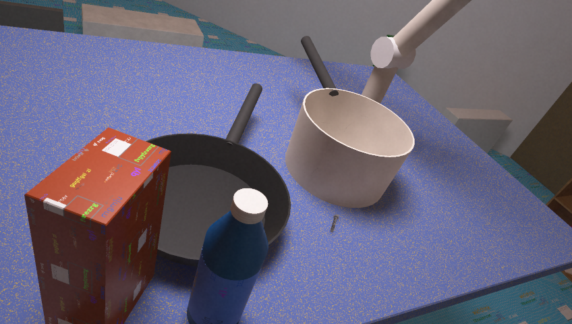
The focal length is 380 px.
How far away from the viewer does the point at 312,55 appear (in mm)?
771

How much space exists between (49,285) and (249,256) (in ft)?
0.543

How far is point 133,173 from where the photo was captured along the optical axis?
0.979 ft

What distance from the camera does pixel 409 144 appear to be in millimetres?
650

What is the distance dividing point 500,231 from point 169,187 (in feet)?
1.975

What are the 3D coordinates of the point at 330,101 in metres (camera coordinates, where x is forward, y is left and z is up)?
(0.727, -0.086, 0.115)

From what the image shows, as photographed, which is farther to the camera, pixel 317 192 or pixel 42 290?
pixel 317 192

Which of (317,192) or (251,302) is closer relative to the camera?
(251,302)

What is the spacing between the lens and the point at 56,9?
2.184 meters

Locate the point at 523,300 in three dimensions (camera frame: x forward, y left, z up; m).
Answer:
(1.761, -1.094, -0.637)

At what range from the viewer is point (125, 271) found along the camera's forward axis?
1.086 ft

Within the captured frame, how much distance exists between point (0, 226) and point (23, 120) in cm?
20.9

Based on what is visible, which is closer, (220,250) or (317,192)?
(220,250)

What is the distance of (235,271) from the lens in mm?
336

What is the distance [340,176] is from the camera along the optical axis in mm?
599

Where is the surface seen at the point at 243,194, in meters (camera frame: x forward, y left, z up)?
(0.328, 0.037, -0.028)

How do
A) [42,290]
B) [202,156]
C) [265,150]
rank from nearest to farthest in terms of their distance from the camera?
[42,290] → [202,156] → [265,150]

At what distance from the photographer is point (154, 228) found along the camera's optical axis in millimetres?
373

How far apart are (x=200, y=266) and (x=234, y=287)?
3.8cm

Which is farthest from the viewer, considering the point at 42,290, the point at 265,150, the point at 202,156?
the point at 265,150

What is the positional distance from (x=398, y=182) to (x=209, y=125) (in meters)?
0.378

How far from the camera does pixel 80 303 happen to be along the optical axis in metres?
0.320

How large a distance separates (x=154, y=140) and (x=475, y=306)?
161.7cm
